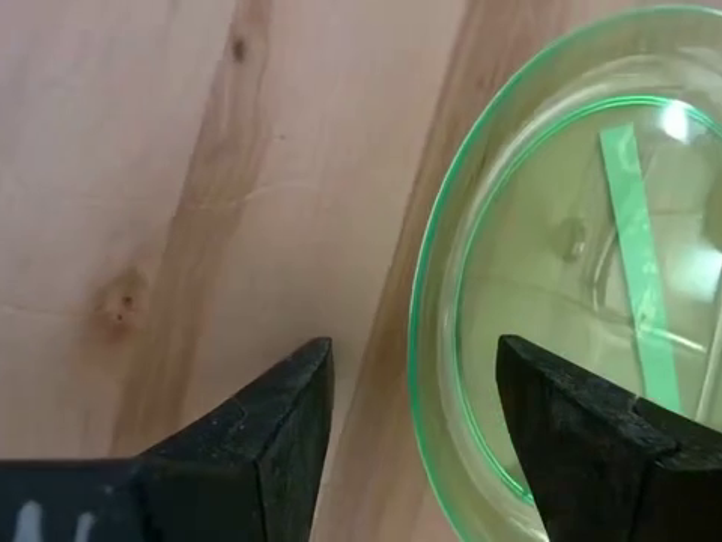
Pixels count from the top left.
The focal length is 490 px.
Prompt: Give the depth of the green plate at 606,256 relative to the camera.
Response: Roughly 5.2 in

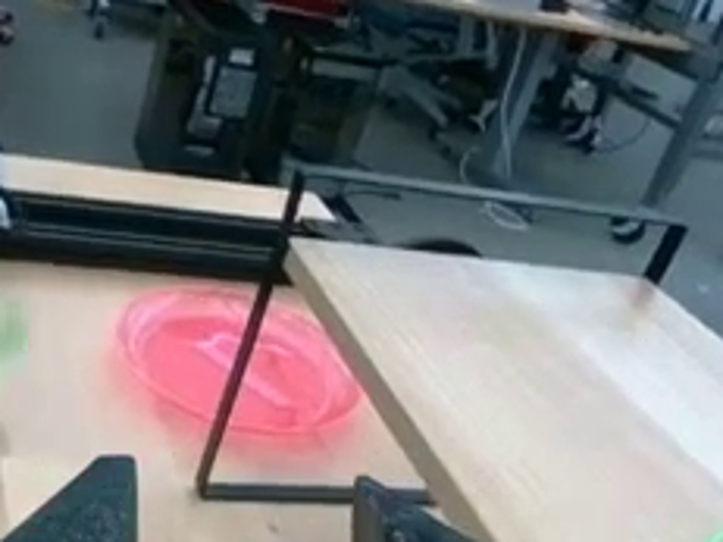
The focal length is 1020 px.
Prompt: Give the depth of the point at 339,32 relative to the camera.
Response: Roughly 126.2 in

